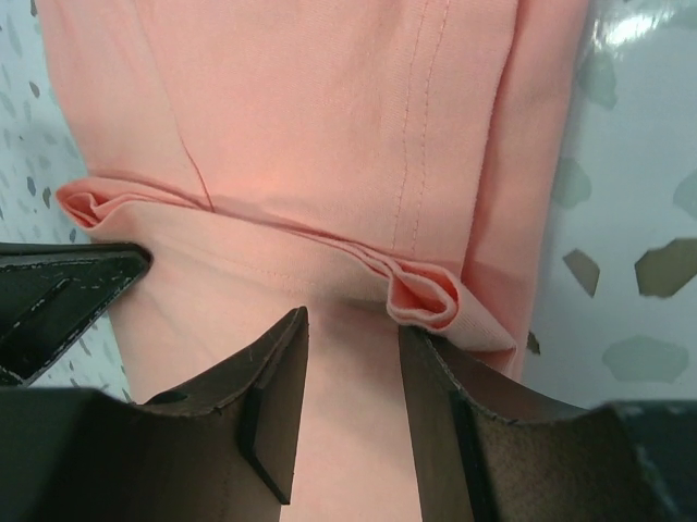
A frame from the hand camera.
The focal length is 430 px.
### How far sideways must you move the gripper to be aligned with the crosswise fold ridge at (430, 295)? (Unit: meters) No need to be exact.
Best guess: 0.02 meters to the right.

